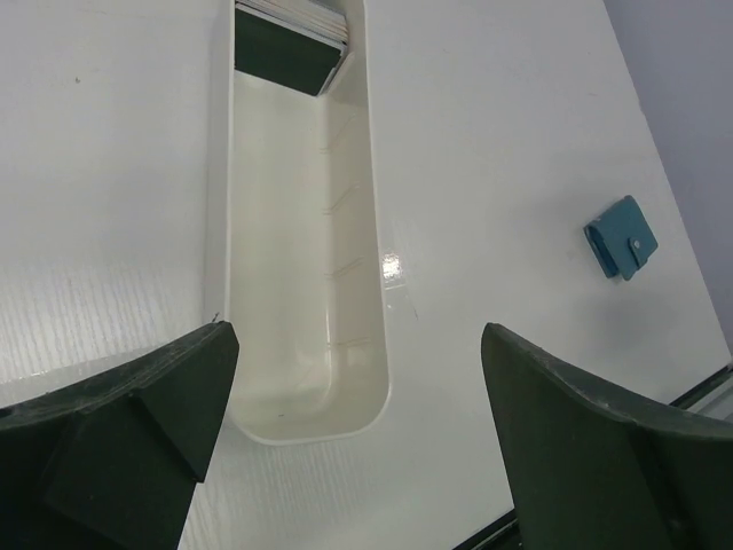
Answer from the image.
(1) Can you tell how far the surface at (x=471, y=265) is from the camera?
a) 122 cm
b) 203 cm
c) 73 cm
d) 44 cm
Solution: d)
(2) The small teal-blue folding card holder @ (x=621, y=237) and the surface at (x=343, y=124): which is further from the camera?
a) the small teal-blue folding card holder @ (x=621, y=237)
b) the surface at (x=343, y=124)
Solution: a)
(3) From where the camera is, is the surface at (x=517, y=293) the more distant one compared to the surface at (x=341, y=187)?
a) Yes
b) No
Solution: a)
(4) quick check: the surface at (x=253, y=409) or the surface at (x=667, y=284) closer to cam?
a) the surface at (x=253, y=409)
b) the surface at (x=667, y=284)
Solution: a)
